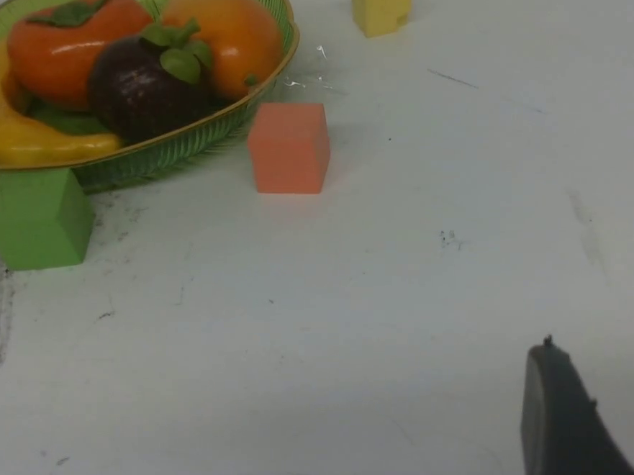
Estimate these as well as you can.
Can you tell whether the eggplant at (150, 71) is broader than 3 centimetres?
yes
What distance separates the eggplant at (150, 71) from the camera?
36.4 centimetres
